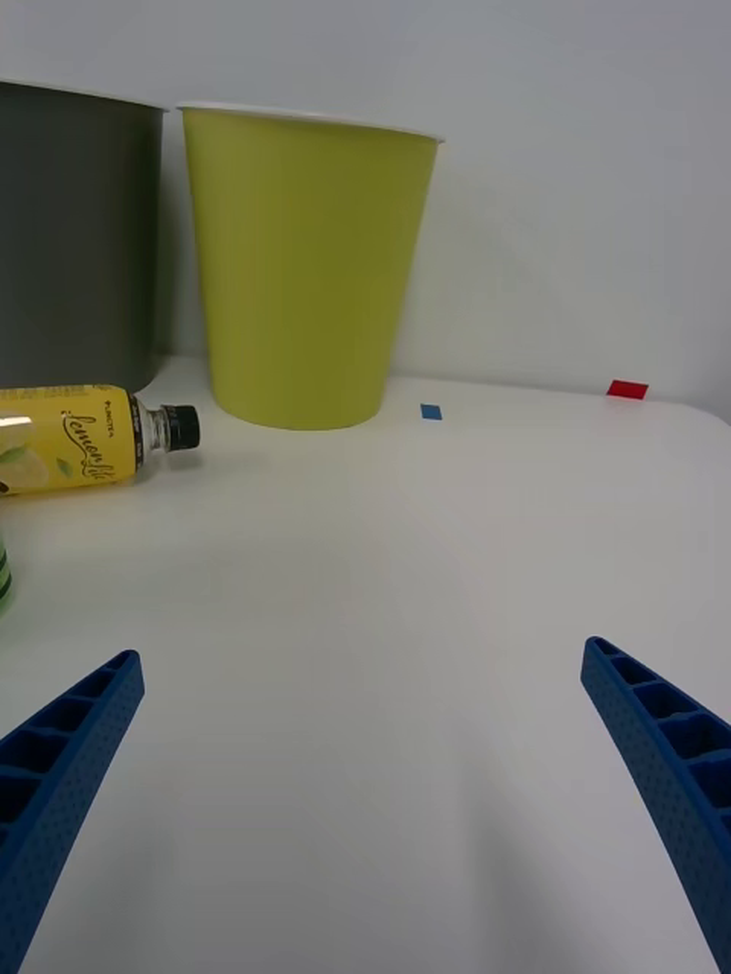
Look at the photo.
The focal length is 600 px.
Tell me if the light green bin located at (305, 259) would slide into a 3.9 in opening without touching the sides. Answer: Nope.
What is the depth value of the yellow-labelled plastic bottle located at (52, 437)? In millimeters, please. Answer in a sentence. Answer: In camera coordinates, the yellow-labelled plastic bottle located at (52, 437) has a depth of 351 mm.
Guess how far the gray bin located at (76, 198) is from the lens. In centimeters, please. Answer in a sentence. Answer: The gray bin located at (76, 198) sits 42.4 cm from the camera.
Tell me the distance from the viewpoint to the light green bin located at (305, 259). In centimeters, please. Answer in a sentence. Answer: In camera coordinates, the light green bin located at (305, 259) has a depth of 43.3 cm.
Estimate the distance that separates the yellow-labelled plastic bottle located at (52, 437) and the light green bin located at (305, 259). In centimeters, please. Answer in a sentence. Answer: Measured point to point, the yellow-labelled plastic bottle located at (52, 437) and the light green bin located at (305, 259) are 21.3 cm apart.
